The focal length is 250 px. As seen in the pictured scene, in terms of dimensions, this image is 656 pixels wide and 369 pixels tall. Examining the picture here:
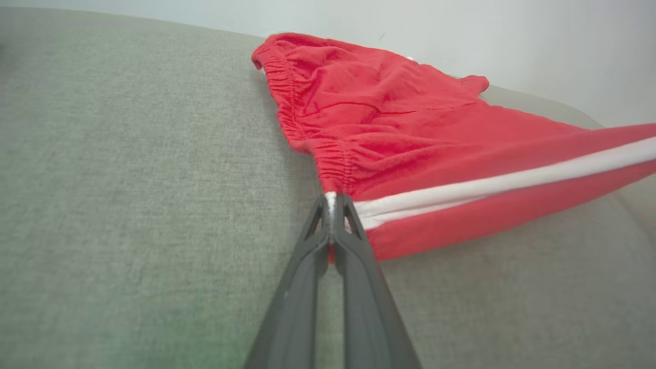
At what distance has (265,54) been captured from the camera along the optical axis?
0.678ft

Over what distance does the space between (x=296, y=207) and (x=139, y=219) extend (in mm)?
77

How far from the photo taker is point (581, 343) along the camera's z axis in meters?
0.138

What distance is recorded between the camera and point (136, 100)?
0.164m

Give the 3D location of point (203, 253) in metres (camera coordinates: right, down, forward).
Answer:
(-0.058, 0.026, 0.114)

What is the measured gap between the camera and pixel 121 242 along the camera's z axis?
4.27 inches

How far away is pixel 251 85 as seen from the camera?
0.684 ft

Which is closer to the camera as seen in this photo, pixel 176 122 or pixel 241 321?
pixel 241 321

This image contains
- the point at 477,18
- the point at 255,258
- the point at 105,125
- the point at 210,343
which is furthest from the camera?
the point at 477,18

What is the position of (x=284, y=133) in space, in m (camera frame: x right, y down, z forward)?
(-0.029, -0.041, 0.159)

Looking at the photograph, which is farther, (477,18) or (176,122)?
(477,18)

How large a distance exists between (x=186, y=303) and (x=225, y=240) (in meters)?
0.032

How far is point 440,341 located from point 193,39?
338mm

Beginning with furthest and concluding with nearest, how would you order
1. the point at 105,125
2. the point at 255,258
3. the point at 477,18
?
1. the point at 477,18
2. the point at 105,125
3. the point at 255,258

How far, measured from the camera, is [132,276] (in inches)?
4.02

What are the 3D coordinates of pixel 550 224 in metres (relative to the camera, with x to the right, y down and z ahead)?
(0.175, 0.021, 0.190)

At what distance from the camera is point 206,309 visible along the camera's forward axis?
0.102m

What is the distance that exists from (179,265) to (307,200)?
7.1 cm

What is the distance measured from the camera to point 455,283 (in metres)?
0.139

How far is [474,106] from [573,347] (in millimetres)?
219

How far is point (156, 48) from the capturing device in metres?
0.221

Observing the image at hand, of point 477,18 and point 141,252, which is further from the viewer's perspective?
point 477,18

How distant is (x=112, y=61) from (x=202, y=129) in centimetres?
11.9
